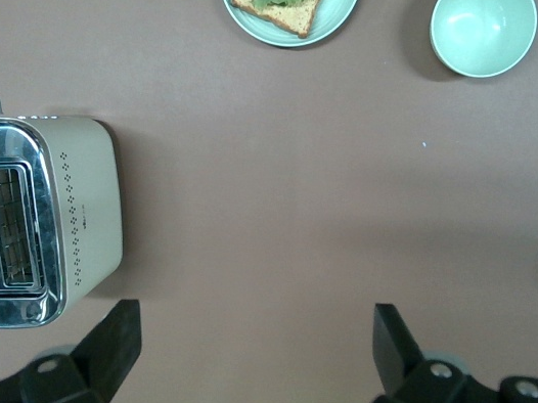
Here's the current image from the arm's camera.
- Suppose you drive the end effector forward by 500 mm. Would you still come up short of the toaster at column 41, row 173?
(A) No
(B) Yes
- (A)
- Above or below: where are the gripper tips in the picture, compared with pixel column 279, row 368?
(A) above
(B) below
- (A)
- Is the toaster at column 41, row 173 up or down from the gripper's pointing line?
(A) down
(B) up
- (B)
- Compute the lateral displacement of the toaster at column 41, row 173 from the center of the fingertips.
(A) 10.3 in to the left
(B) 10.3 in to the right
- (A)
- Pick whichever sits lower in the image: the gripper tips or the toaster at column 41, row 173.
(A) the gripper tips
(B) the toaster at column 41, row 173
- (A)
